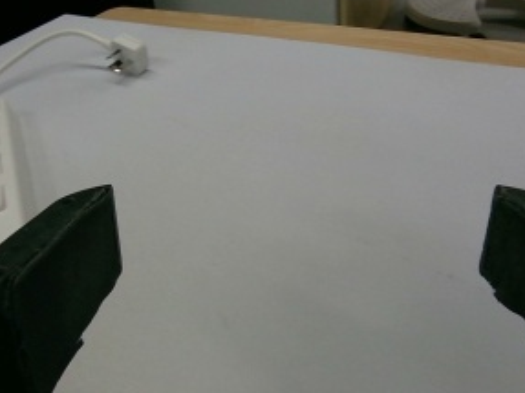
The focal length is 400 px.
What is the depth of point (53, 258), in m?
0.069
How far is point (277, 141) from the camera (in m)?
0.306
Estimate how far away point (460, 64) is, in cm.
35.9
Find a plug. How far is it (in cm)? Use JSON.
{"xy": [130, 50], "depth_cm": 40.0}
